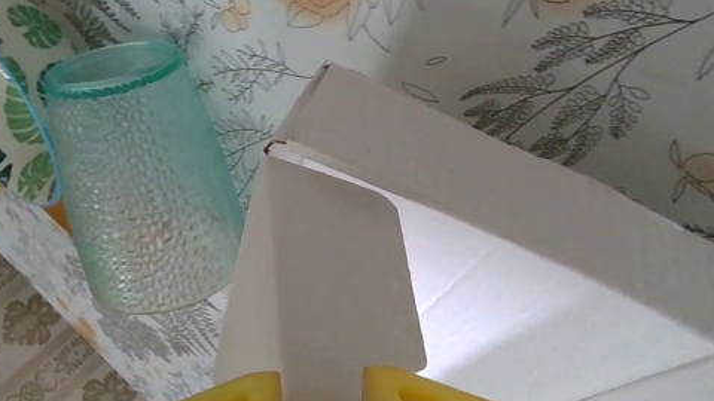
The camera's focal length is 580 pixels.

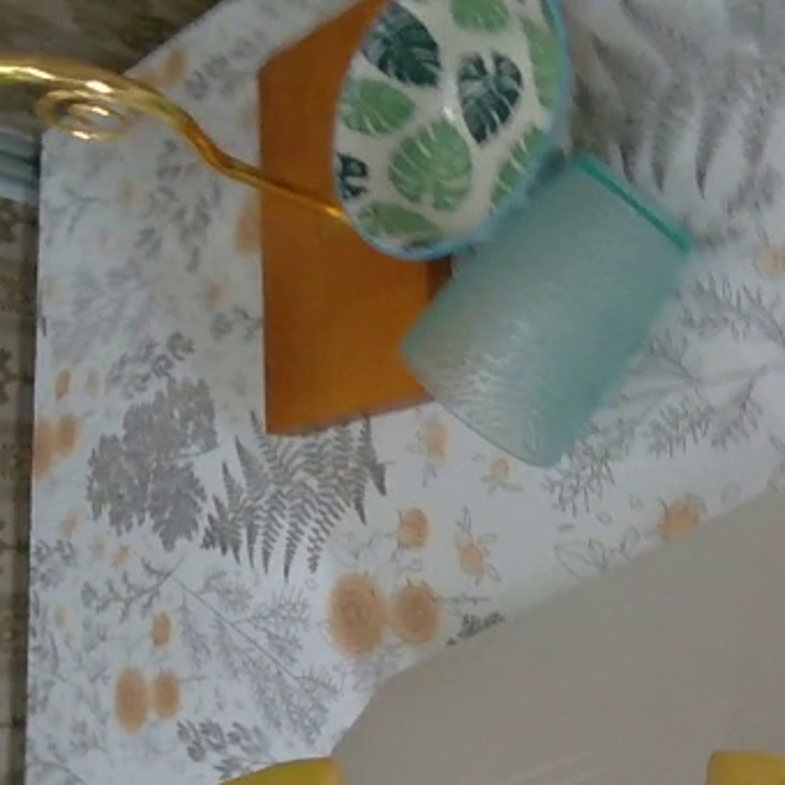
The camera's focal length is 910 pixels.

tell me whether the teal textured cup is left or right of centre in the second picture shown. right
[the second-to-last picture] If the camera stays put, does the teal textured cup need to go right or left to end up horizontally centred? right
